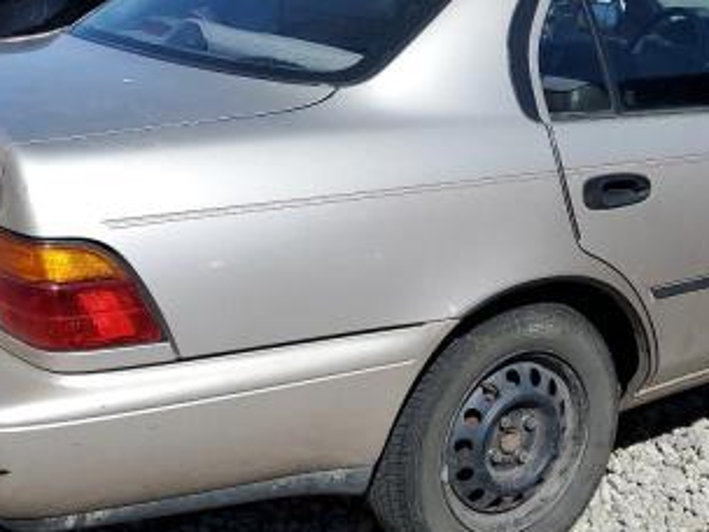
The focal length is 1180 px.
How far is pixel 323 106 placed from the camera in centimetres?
261

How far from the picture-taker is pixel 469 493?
2.92m

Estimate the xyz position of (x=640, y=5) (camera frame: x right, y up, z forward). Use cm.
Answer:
(80, 73, 322)

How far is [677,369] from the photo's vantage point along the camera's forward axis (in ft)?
10.5

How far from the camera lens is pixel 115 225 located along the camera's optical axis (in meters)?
2.32

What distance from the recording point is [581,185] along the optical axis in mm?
2776

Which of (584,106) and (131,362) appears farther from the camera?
(584,106)

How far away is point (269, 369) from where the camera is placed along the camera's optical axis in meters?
2.47

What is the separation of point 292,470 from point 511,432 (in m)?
0.62

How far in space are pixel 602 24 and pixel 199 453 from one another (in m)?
1.50

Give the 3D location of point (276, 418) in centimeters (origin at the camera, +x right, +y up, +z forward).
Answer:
(-16, -32, 251)

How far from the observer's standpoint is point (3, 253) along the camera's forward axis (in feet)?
7.86

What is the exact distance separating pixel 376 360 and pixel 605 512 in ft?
3.62

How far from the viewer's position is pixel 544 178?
8.93 ft

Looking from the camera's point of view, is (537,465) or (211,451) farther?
(537,465)

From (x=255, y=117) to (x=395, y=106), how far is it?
12.5 inches

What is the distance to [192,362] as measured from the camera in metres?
2.41

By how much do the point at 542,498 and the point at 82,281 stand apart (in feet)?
4.48

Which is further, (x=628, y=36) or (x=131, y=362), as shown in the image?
(x=628, y=36)

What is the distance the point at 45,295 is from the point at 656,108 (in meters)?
1.58

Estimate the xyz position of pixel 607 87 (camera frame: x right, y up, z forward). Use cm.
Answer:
(64, 45, 293)
